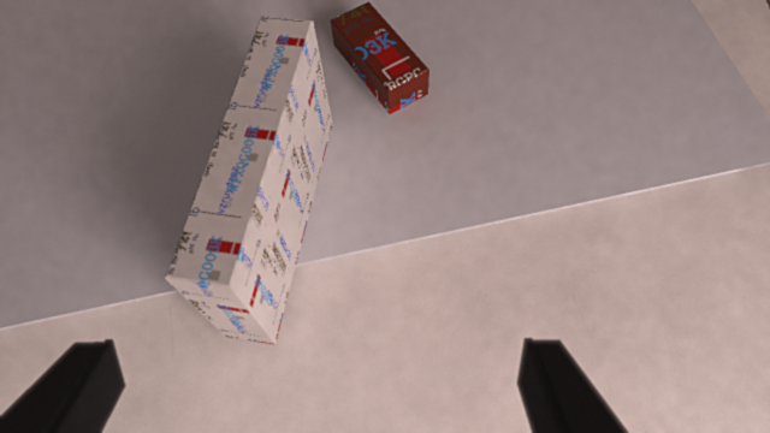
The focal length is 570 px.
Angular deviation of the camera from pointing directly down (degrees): 27
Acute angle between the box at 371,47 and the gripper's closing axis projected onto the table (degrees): 58
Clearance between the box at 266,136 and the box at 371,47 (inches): 1.3
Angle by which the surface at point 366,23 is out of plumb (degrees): 90
